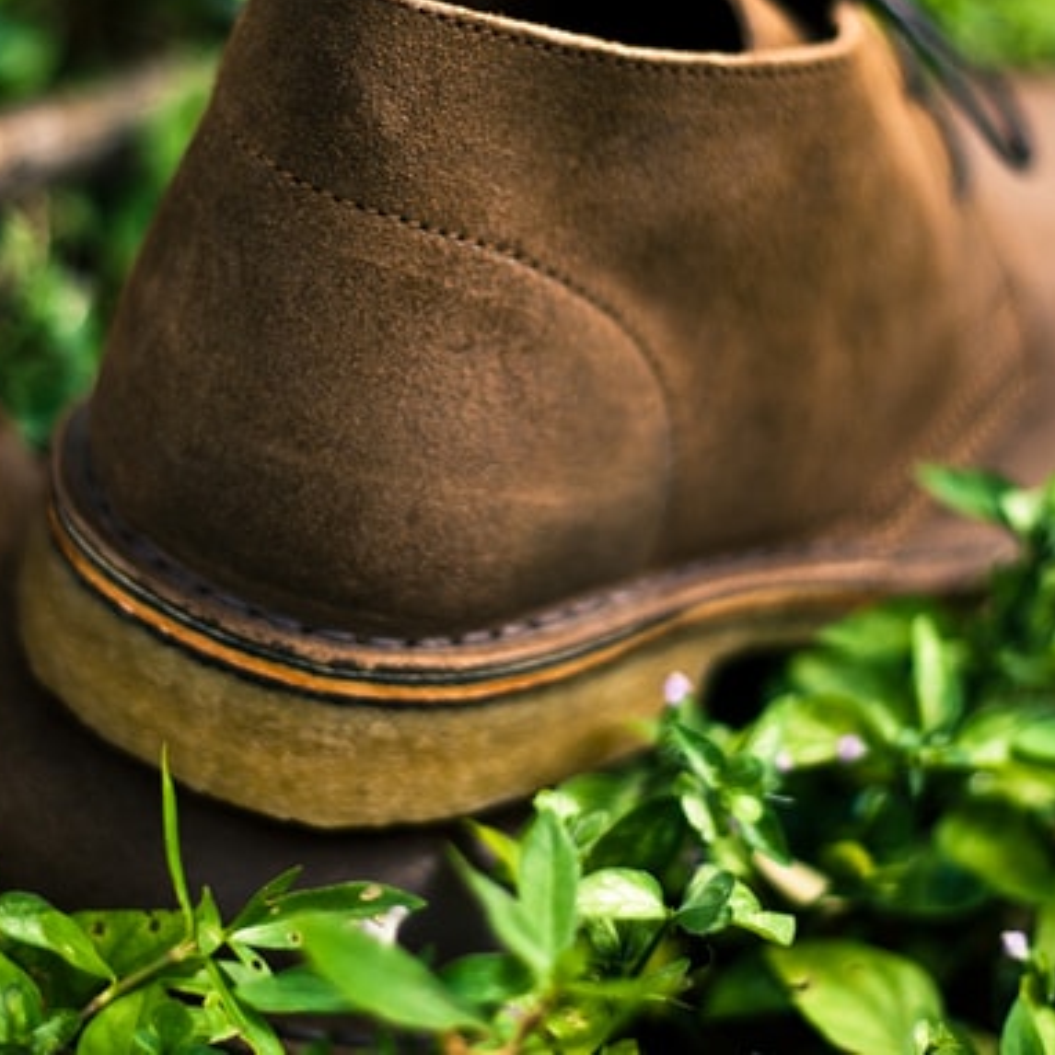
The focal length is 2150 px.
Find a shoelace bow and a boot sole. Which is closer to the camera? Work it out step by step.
Shoelace bow: at (929, 37), depth ≈ 42.4 cm
Boot sole: at (407, 691), depth ≈ 34.7 cm
Comparison: 34.7 < 42.4
Answer: boot sole
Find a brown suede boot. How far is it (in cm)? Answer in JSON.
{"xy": [586, 332], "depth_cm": 34.8}
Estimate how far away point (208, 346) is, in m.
0.339
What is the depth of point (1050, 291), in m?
0.466
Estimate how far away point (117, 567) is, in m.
0.344
